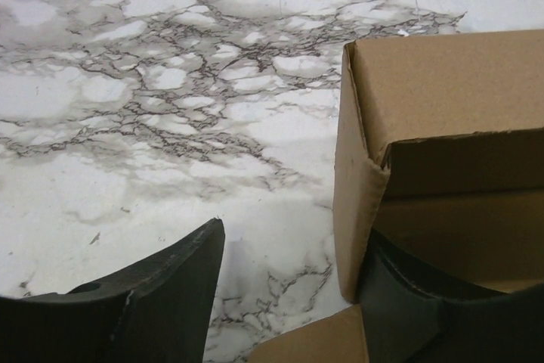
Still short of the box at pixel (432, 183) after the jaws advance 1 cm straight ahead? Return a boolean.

True

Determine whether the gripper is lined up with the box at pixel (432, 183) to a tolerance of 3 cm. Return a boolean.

False

